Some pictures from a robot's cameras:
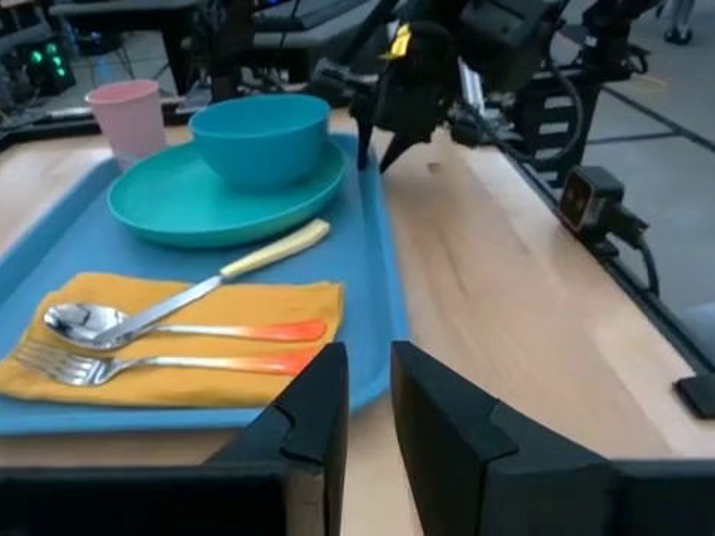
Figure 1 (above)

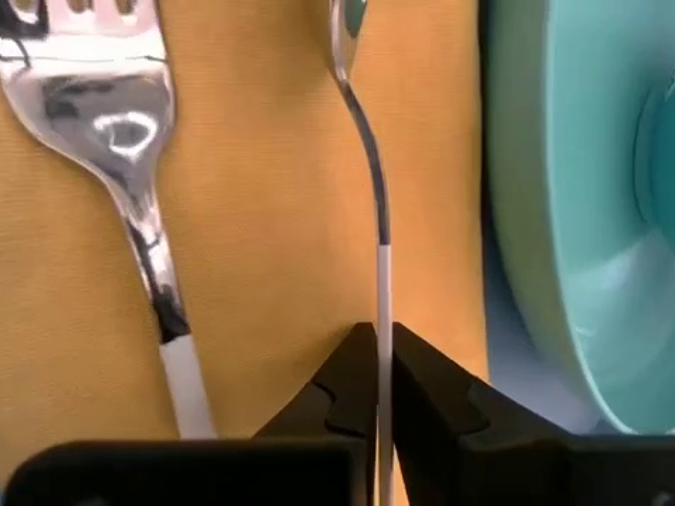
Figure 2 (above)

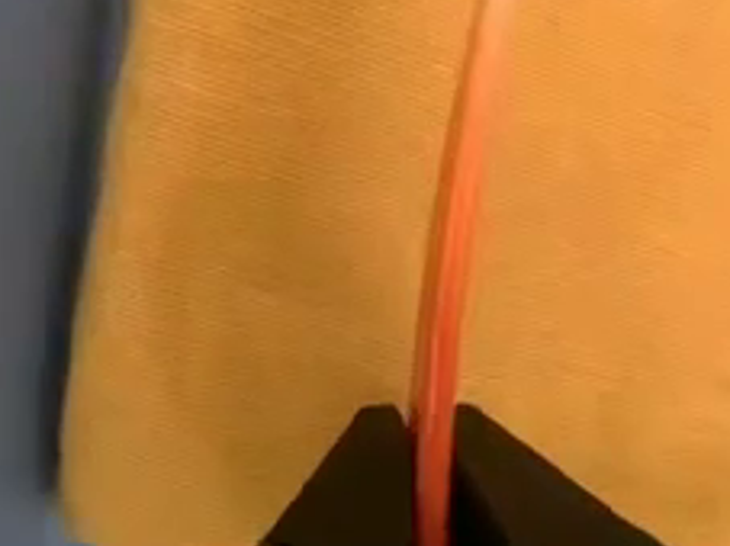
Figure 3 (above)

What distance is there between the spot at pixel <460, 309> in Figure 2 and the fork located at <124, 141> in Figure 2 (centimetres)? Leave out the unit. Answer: 9.4
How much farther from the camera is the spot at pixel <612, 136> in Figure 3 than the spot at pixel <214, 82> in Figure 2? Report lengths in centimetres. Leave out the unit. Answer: 2.3
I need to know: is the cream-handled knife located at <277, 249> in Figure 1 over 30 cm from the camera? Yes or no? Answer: Yes.
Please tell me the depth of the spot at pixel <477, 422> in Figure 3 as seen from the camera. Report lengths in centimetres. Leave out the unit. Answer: 10.1
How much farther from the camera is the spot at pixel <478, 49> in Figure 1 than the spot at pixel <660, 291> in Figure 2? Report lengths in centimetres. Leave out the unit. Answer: 18.5
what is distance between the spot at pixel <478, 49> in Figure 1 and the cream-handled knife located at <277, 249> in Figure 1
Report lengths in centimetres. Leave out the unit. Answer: 23.7
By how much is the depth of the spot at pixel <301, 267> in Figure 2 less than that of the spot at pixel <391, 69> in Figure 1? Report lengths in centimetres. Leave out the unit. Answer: 34.4
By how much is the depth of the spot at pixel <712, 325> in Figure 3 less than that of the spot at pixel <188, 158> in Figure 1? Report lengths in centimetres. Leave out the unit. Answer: 46.5
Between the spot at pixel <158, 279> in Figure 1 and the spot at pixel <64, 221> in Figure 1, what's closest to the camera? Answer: spot at pixel <158, 279> in Figure 1
